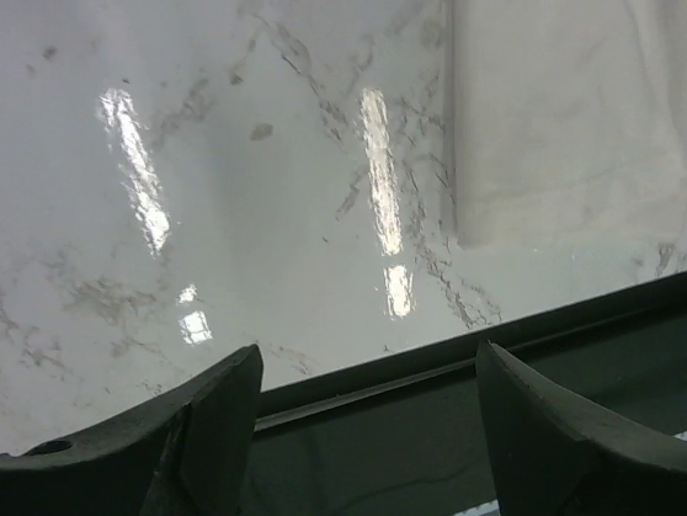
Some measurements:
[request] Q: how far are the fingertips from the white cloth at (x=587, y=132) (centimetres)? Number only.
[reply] 20.4
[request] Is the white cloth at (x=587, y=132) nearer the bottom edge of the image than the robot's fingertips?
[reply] no
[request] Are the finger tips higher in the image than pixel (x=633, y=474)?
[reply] yes
